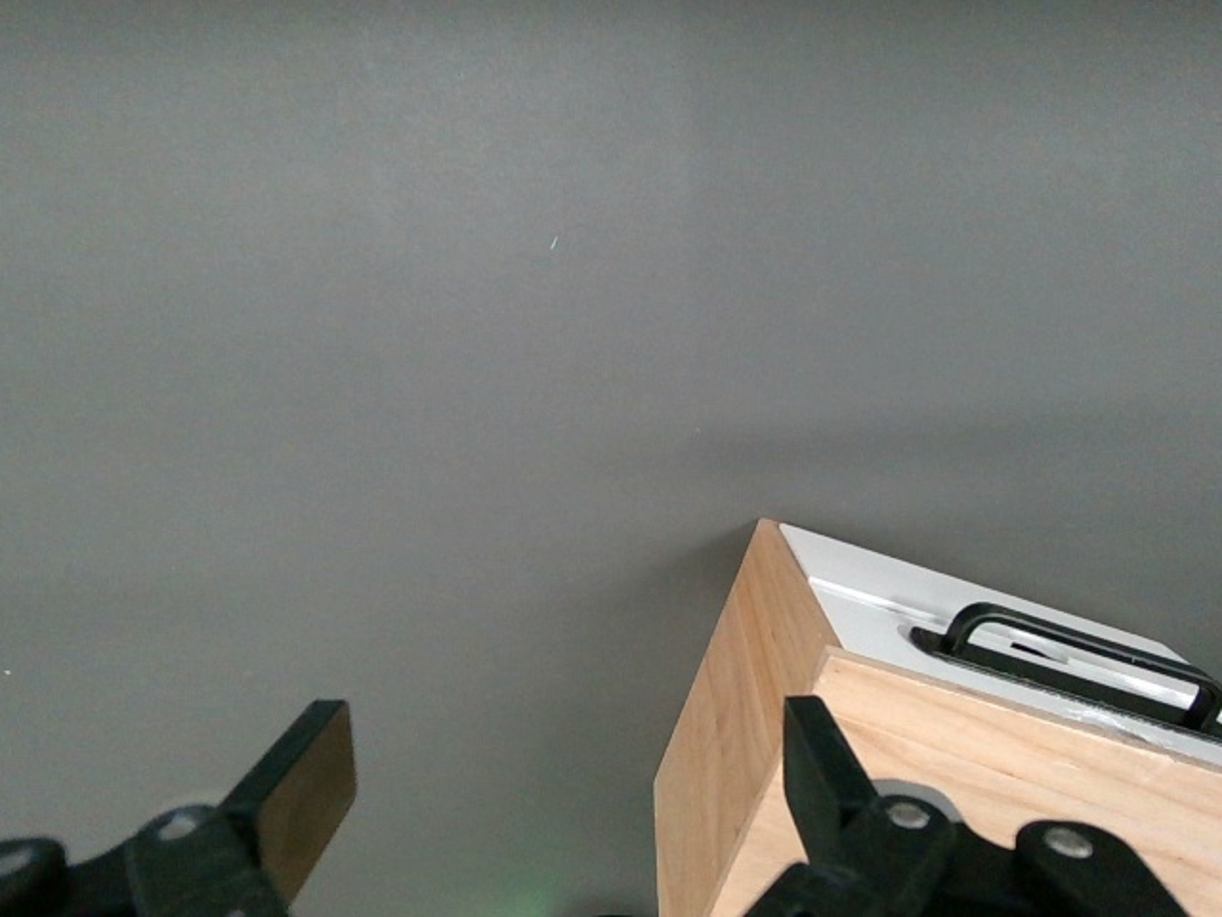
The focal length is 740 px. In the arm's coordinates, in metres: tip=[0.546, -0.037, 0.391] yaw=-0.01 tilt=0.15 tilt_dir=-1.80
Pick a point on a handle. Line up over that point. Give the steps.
Handle: at (1089, 639)
Going straight down, the gripper lands at: (620, 424)
Offset right in the picture ≈ 0.269 m
Offset up in the picture ≈ -0.098 m
Picture right, in the arm's axes = (cos(yaw), sin(yaw)) = (cos(-0.01), sin(-0.01)) = (1.000, -0.010)
Picture up, in the arm's axes = (-sin(yaw), cos(yaw)) = (0.010, 1.000)
Move = offset right × picture right + offset up × picture up = 0.269 × (1.000, -0.010) + (-0.098) × (0.010, 1.000) = (0.268, -0.101) m
Goal = tip + move = (0.546, -0.037) + (0.268, -0.101) = (0.814, -0.138) m
Length of the move = √(0.268² + (-0.101)²) = 0.286 m
Lined up before the move (within 0.02 m)? 0.286 ≥ 0.02, so no
